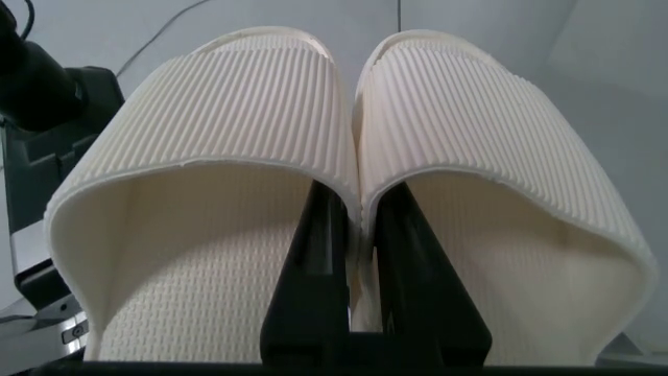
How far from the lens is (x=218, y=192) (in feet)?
0.465

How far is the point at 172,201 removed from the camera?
0.439 feet

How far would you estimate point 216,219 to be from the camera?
5.27 inches

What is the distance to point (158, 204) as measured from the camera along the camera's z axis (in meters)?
0.131

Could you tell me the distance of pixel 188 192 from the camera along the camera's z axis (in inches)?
5.49

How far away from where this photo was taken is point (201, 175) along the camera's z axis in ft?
0.470

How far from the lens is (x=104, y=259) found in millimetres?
125

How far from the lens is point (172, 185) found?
0.138 metres
